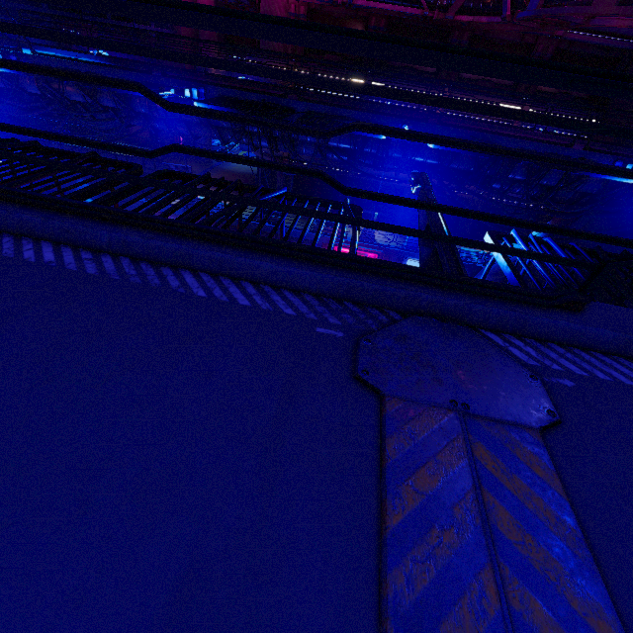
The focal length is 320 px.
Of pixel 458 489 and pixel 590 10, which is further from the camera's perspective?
pixel 590 10

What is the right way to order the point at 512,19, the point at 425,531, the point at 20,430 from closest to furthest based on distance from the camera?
the point at 425,531, the point at 20,430, the point at 512,19

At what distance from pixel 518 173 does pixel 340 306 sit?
14552 millimetres

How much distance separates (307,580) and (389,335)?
128 centimetres

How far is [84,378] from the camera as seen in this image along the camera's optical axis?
1486 mm

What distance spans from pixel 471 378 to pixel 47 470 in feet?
6.44

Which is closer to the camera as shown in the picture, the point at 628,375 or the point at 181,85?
the point at 628,375

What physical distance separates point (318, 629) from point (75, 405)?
1.27 metres

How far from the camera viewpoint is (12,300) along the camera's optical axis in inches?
71.6

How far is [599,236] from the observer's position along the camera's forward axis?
192 cm

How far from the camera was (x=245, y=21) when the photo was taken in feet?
5.04

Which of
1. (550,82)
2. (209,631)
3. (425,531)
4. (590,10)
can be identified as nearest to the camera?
(209,631)

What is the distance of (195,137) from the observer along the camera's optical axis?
15.5 meters

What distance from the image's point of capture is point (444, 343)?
1967 millimetres

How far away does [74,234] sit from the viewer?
90.6 inches

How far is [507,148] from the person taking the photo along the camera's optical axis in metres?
1.72

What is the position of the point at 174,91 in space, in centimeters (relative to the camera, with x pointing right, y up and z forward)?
(-453, 719, 1011)

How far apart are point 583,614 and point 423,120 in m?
13.6

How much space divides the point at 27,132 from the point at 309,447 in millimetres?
2702

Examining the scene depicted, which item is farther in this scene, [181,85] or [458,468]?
[181,85]

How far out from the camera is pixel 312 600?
984mm

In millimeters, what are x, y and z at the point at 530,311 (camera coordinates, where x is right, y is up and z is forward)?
(1469, 37, 2172)

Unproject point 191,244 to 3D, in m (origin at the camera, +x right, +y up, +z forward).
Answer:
(-0.90, 0.51, 2.27)
